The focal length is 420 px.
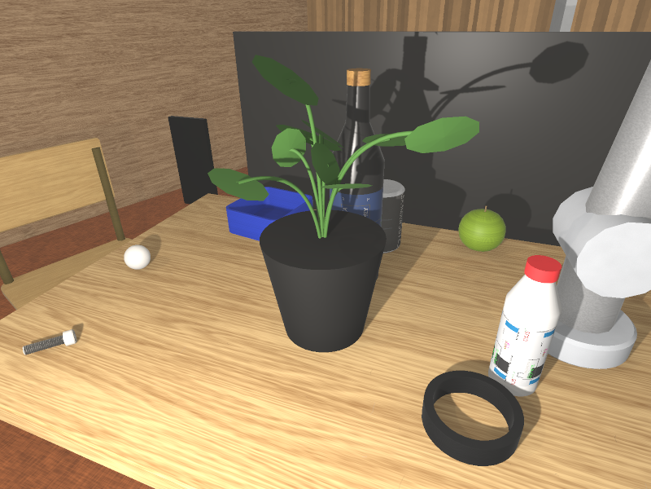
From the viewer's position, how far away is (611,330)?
0.492 metres

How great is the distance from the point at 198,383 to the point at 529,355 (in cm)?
35.7

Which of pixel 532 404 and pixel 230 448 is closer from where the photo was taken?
pixel 230 448

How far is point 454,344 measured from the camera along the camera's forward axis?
1.724ft

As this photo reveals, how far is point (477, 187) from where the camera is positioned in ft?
3.071

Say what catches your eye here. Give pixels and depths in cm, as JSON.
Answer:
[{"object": "bottle", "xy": [527, 327], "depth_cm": 41.1}, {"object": "ball", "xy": [137, 257], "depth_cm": 66.7}, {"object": "bolt", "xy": [51, 342], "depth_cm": 52.2}]

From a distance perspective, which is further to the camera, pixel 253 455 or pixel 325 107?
pixel 325 107

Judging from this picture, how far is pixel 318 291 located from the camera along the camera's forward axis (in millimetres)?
451

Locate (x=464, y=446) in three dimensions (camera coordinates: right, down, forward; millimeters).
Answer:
(125, 181, 379)

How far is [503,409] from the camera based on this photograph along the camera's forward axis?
0.431 m

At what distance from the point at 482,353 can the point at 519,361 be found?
8.0 centimetres

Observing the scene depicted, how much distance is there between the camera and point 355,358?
0.507 meters

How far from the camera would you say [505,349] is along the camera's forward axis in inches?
17.26

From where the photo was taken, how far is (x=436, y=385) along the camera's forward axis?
0.438 metres

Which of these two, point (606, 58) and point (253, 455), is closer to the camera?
point (253, 455)

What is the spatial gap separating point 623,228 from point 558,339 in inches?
5.85

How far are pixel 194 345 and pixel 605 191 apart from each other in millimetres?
495

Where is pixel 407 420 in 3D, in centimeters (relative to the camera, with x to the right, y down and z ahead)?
(8.3, 17.9, 43.0)
